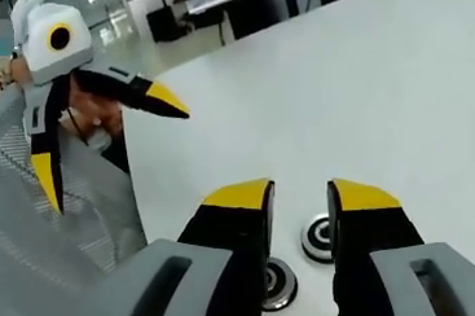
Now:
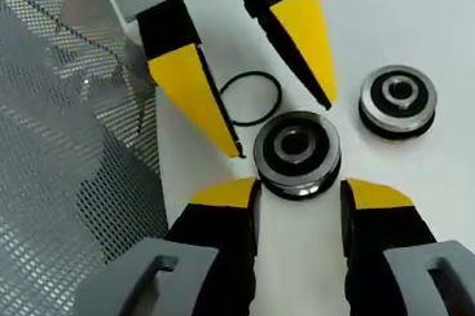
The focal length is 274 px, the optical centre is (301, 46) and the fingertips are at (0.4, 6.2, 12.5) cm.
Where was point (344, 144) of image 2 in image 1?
[297, 270]
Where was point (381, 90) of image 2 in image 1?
[314, 234]
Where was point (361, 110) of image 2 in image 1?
[305, 250]
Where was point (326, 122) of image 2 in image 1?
[281, 262]
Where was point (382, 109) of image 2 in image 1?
[318, 247]
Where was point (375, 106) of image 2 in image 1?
[314, 247]
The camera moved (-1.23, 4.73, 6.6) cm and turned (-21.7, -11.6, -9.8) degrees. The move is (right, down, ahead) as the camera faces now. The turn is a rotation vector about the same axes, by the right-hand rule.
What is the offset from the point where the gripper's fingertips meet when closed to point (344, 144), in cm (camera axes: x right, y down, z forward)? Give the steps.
Same point in image 1: (297, 270)
Lens distortion: too large to triangulate
Estimated depth ≈ 14.0 cm
Right of the camera ≈ 2.3 cm
Down from the camera ≈ 5.3 cm
From the fingertips = (right, down, depth) - fingertips = (2.3, 5.3, 14.0) - (0.4, 6.2, 12.5) = (1.9, -0.9, 1.5) cm
Is that point where the fingertips would close? maybe
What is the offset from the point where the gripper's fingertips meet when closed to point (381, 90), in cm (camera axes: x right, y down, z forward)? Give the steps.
Same point in image 1: (314, 234)
Lens distortion: too large to triangulate
Estimated depth ≈ 14.1 cm
Right of the camera ≈ 4.3 cm
Down from the camera ≈ 2.3 cm
From the fingertips = (right, down, depth) - fingertips = (4.3, 2.3, 14.1) - (0.4, 6.2, 12.5) = (3.9, -3.9, 1.6) cm
Is that point where the fingertips would close? no
